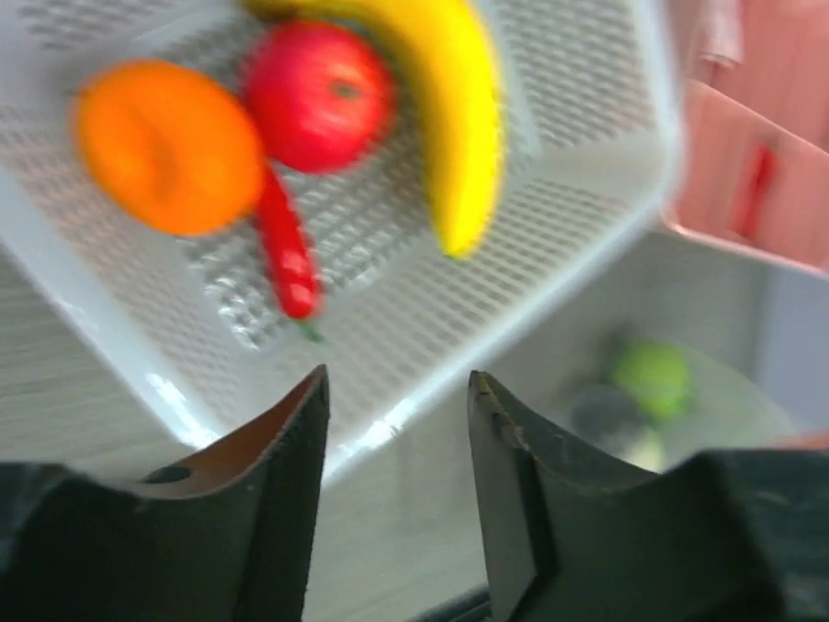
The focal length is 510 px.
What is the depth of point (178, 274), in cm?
27.7
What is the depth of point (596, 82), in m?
0.34
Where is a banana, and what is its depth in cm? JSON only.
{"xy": [438, 38], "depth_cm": 24.7}
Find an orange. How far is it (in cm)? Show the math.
Pixel: (171, 145)
Edges: (97, 181), (242, 108)
Span in pixels = sqrt((242 - 97)^2 + (181 - 108)^2) = 162 px
True span: about 7.3 cm
Depth = focal length * true span / span in pixels = 510 * 7.3 / 162 = 23.0 cm
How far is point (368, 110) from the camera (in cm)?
26.3
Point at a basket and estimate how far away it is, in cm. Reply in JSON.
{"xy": [179, 314], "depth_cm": 25.1}
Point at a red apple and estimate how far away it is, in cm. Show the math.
Pixel: (317, 84)
Edges: (255, 119), (384, 66)
Span in pixels = sqrt((384 - 255)^2 + (119 - 66)^2) = 139 px
True span: about 7.3 cm
Depth = focal length * true span / span in pixels = 510 * 7.3 / 139 = 26.8 cm
